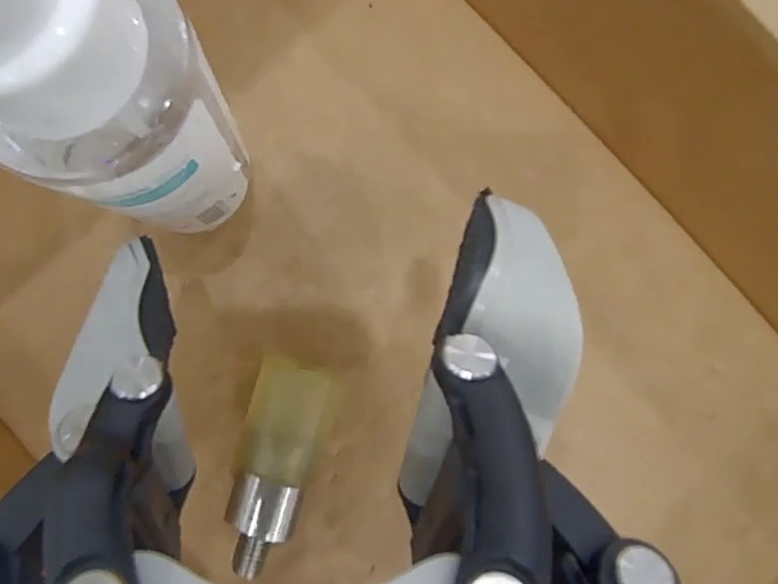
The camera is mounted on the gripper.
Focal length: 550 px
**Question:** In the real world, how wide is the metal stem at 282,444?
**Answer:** 2.1 cm

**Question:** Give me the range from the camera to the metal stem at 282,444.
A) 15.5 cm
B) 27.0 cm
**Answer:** A

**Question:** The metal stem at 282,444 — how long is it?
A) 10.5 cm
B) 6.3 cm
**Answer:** B

